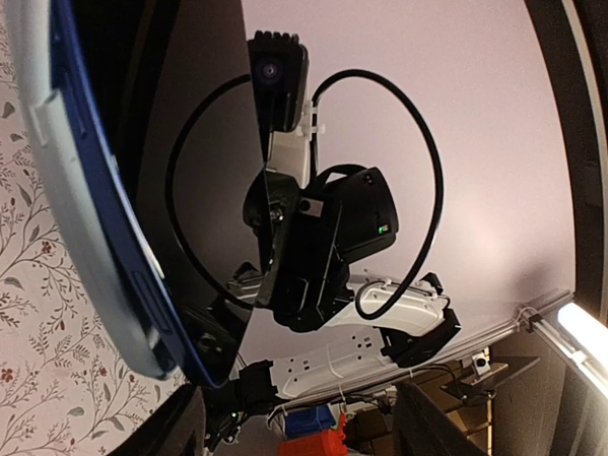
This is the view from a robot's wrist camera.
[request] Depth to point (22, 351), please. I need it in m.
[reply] 0.246
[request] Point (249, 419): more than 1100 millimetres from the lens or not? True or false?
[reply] false
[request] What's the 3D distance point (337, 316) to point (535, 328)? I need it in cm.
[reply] 67.9
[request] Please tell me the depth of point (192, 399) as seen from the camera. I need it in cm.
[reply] 8.5
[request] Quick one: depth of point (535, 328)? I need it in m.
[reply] 0.700
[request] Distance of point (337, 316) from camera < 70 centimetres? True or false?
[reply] true
